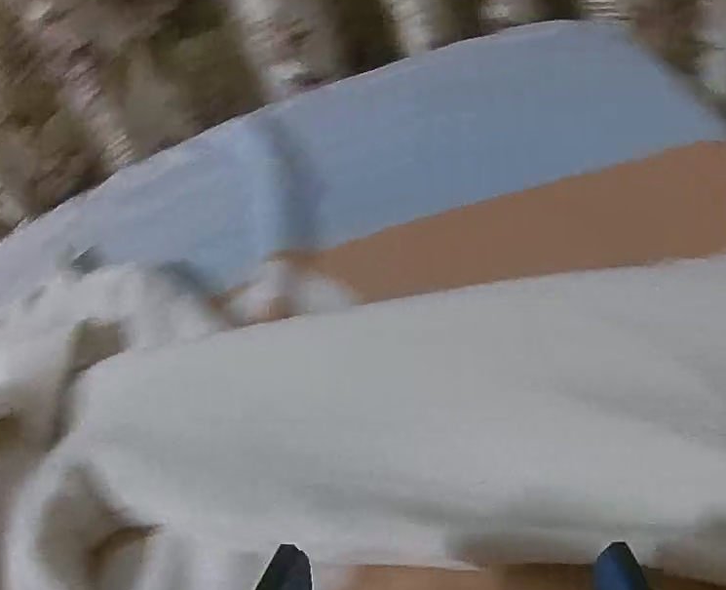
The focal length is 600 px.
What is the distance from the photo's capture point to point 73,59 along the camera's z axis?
54.5 cm

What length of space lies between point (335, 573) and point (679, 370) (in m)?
0.108

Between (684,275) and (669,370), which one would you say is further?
(684,275)

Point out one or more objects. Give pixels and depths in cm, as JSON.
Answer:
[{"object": "sweater", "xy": [543, 426], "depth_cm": 14.7}]

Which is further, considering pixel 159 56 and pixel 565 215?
pixel 159 56

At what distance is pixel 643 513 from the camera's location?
12.2 centimetres

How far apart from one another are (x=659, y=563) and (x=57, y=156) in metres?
0.809

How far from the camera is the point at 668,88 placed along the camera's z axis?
0.286m

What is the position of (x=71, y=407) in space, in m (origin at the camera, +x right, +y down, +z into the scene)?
(-0.119, 0.040, 0.220)

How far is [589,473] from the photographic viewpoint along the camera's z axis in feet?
0.441

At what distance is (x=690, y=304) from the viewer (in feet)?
0.528

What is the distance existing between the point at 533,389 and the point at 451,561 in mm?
51

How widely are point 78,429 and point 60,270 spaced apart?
0.184 m

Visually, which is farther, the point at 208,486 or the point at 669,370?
the point at 208,486

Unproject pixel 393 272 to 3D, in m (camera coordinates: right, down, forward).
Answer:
(0.012, -0.009, 0.235)

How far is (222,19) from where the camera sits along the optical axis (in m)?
0.621

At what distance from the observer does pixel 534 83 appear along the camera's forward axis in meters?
0.331

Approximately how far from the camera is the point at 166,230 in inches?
13.88
